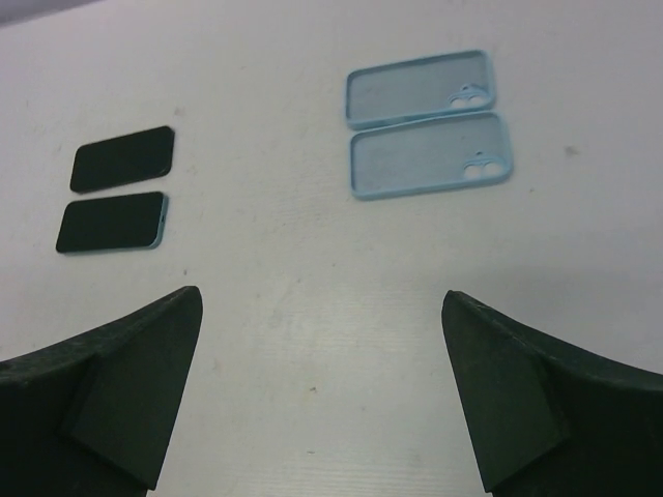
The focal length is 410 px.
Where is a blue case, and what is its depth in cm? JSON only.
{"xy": [452, 83], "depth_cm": 41.6}
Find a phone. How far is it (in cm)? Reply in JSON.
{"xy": [135, 157], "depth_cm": 50.3}
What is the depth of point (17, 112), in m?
0.615
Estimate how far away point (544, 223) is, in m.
0.348
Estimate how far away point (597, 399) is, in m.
0.065
